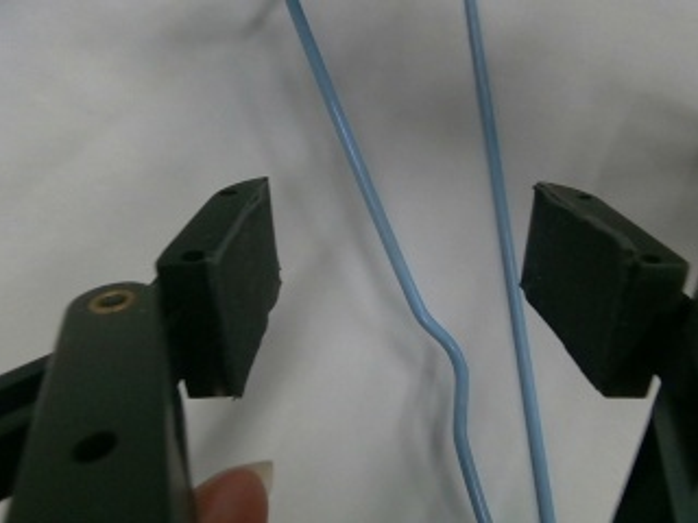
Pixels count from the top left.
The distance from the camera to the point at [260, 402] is 13.8 centimetres.
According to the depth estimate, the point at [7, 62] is 14.5 centimetres from the camera.
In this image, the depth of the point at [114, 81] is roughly 15.3 centimetres.
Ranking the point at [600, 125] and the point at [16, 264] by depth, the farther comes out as the point at [600, 125].
